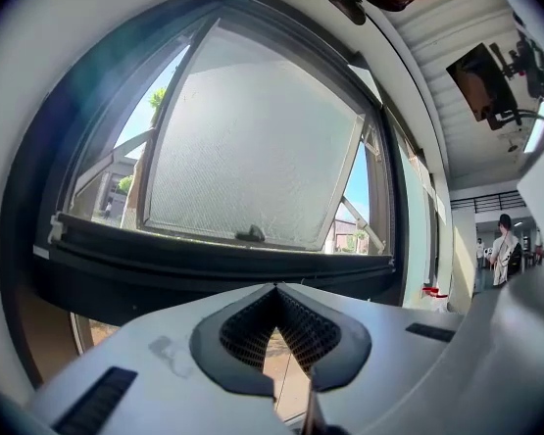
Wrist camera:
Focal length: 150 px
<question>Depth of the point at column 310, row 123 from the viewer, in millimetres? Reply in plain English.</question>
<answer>It's 540 millimeters away.</answer>
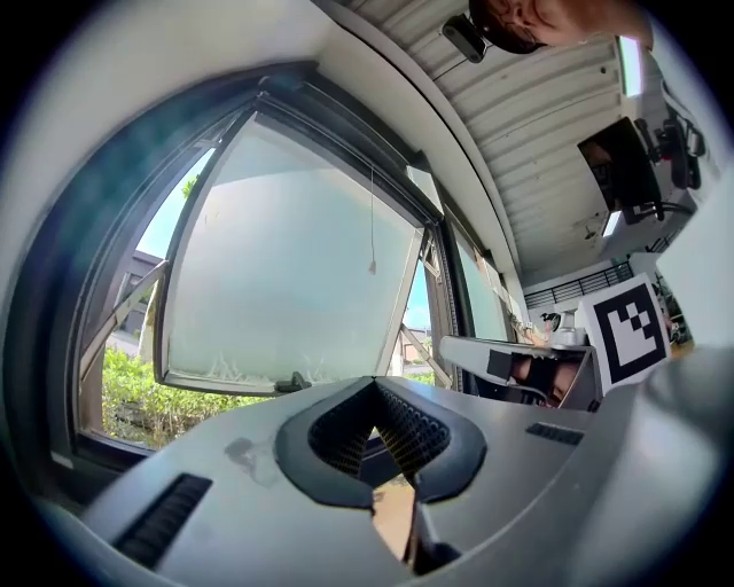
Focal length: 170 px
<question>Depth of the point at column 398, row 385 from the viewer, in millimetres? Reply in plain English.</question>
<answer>It's 93 millimeters away.</answer>
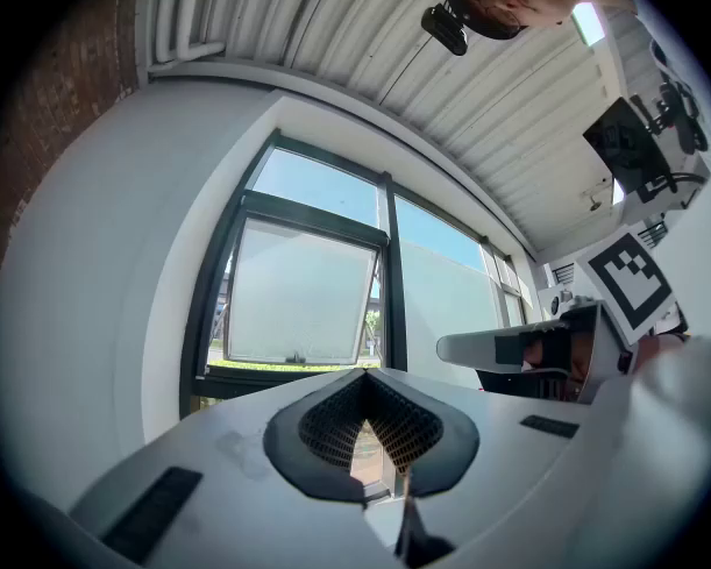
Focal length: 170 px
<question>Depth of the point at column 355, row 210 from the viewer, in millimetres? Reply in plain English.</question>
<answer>It's 1193 millimeters away.</answer>
